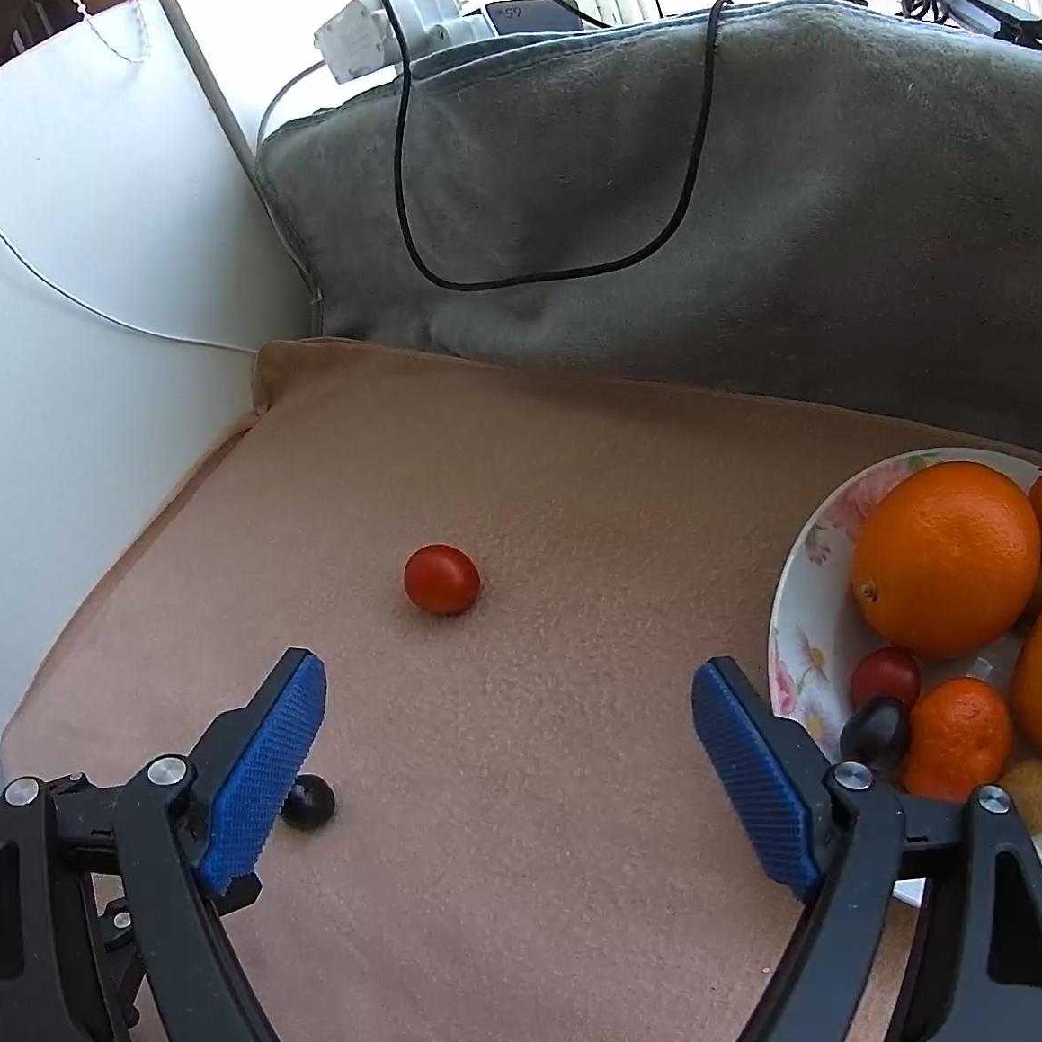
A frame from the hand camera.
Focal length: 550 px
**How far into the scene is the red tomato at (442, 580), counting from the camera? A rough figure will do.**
9 inches

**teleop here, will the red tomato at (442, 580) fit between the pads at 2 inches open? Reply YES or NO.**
YES

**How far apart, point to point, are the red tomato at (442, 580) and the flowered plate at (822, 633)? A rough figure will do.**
6 inches

